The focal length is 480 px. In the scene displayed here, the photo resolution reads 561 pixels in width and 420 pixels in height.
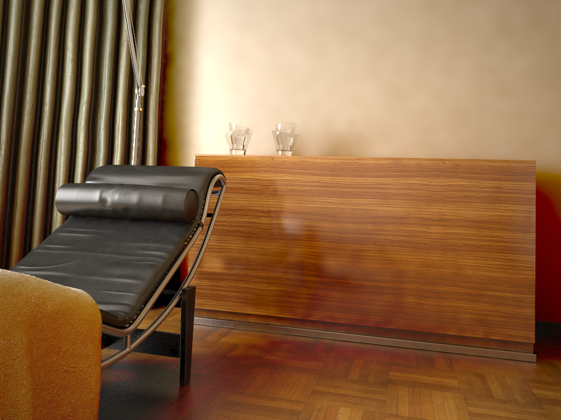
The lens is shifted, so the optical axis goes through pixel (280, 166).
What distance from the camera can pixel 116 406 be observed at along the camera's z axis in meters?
1.52

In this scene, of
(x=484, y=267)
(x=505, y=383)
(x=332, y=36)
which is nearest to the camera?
(x=505, y=383)

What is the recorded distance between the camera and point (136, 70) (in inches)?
93.4

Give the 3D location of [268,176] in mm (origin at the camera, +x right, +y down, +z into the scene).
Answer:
(-63, 51, 2493)

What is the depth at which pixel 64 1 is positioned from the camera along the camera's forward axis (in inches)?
110

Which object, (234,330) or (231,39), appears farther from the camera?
(231,39)

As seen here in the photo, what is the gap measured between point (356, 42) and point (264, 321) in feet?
5.48

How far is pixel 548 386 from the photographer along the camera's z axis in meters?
1.85

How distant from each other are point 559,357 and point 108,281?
2.02 metres

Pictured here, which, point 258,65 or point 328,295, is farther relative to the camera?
point 258,65

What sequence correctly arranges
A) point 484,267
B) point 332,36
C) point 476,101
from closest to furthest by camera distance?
point 484,267 < point 476,101 < point 332,36

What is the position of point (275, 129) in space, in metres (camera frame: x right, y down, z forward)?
(-0.03, -0.20, 2.63)

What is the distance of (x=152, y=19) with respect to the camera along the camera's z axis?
2.98m

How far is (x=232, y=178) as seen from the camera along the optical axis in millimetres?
2540

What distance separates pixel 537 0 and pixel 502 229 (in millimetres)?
1340

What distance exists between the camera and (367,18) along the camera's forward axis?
113 inches

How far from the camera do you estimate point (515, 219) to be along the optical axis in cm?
219

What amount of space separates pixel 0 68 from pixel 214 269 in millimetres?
1572

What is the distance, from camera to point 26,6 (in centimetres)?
267

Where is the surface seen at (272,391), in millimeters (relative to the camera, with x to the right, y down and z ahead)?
(-28, 788, 1690)

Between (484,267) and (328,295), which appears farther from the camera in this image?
(328,295)

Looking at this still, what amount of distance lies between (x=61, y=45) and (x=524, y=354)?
286 centimetres

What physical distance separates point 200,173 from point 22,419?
1.17m
